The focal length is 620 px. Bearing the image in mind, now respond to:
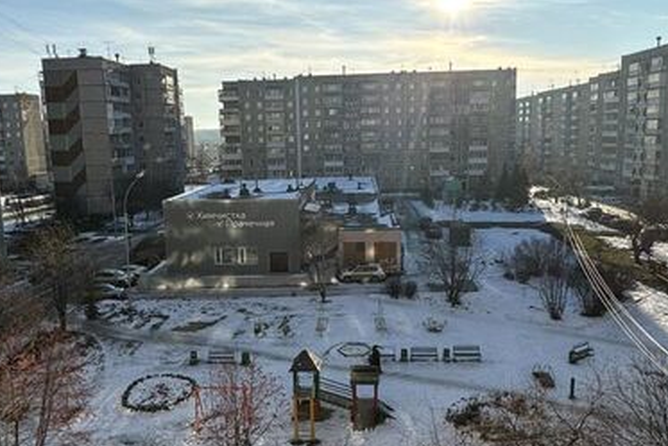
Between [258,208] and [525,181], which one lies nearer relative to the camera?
[258,208]

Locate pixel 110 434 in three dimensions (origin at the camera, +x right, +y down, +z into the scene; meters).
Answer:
(-7.57, 7.15, 20.51)

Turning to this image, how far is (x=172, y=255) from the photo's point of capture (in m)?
41.7

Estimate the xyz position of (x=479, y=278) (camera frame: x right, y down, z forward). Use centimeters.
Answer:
(967, 375, 4171)

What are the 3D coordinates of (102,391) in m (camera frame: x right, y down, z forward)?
(-9.13, 6.66, 24.01)

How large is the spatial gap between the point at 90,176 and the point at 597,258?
52.4 m

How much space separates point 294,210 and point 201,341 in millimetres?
13566

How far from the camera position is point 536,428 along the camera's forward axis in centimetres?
1444

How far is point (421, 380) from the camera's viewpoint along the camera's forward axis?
25.0m

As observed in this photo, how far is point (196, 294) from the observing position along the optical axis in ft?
125

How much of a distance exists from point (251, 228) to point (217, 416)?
23213 millimetres

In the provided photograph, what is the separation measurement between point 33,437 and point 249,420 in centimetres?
809

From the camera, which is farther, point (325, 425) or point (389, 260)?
point (389, 260)

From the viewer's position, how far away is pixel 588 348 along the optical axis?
90.6 feet

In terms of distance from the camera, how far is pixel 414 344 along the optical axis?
96.2ft

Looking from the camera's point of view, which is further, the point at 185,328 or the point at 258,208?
the point at 258,208

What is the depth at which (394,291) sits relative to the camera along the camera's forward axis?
121 feet

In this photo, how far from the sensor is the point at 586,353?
2713cm

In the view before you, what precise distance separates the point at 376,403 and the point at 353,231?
909 inches

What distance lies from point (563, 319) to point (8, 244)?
4697 centimetres

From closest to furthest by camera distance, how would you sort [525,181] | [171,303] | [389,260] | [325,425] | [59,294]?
1. [325,425]
2. [59,294]
3. [171,303]
4. [389,260]
5. [525,181]

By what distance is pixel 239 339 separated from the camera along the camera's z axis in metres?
30.3

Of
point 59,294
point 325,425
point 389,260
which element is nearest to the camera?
point 325,425
